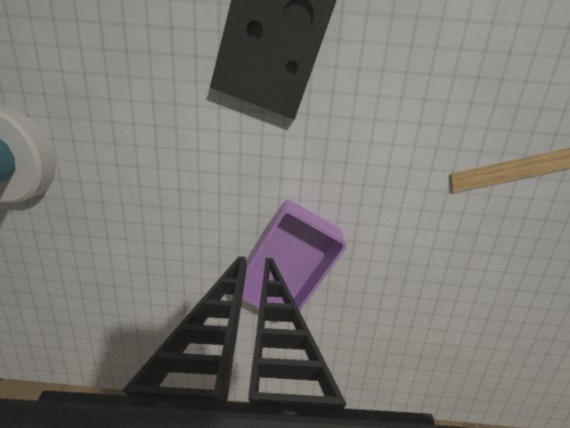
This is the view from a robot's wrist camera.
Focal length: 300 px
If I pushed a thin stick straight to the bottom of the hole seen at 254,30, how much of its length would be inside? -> 1 centimetre
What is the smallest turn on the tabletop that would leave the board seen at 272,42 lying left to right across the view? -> 70 deg
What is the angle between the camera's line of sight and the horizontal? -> 70 deg
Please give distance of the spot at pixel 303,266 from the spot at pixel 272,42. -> 21 centimetres
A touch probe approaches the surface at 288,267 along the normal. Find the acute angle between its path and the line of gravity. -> 0 deg
